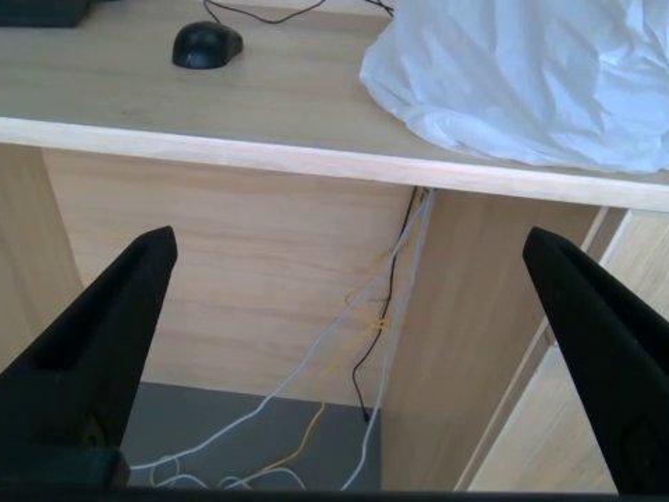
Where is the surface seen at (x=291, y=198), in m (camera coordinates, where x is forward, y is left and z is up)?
(0.824, 0.081, 0.092)

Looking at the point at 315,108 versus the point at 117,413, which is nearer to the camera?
the point at 117,413

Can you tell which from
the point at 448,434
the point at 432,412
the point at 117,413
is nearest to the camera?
the point at 117,413

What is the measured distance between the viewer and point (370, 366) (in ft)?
3.408

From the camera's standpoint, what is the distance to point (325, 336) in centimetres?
100.2

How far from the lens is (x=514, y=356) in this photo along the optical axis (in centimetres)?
42.4

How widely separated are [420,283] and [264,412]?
0.544 m

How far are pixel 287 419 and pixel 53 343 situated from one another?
1.090 meters

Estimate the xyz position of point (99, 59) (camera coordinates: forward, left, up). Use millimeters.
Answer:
(399, 212, 172)

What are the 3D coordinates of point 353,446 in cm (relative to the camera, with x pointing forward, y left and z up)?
(106.4, -4.1, -46.7)

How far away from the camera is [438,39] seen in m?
0.298

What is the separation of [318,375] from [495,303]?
679mm

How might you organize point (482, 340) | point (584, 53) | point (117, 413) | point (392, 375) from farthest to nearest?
point (392, 375)
point (482, 340)
point (584, 53)
point (117, 413)

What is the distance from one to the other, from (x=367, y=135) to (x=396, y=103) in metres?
0.044

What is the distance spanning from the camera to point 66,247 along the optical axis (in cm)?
89.9

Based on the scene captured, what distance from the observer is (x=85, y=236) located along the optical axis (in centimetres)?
90.1

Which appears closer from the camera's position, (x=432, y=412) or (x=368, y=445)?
(x=432, y=412)

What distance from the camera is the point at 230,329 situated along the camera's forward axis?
103.1 centimetres

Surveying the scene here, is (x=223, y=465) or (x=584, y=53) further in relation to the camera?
(x=223, y=465)

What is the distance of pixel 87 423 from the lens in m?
0.077

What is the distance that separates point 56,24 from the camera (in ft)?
1.573

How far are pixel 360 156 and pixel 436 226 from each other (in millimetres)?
501

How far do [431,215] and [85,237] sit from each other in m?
0.684
